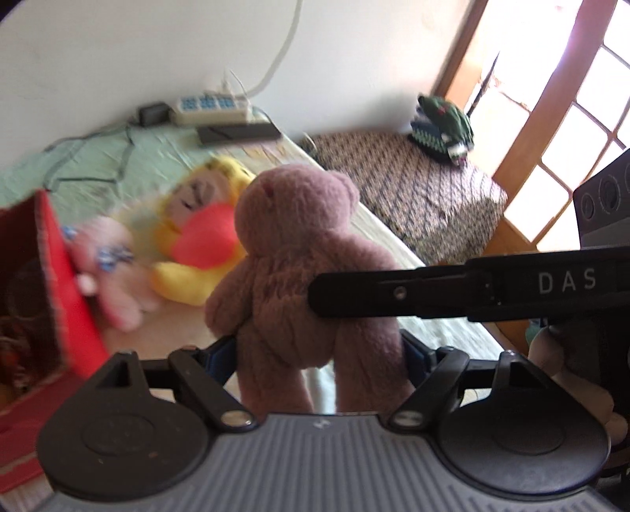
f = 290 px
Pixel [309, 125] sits 33.9 inches from the camera.
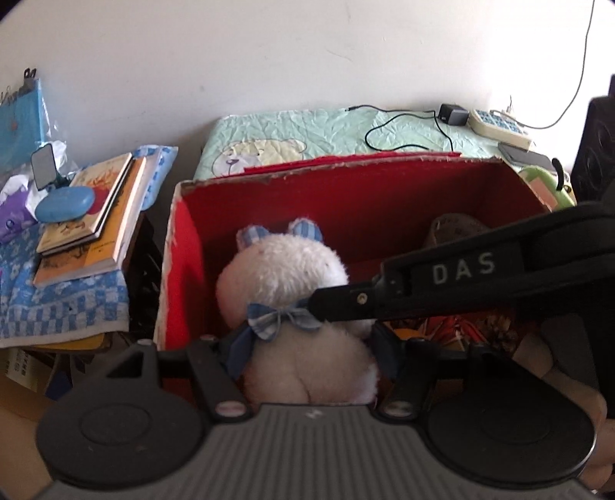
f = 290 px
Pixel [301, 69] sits 19.0 inches from the camera.
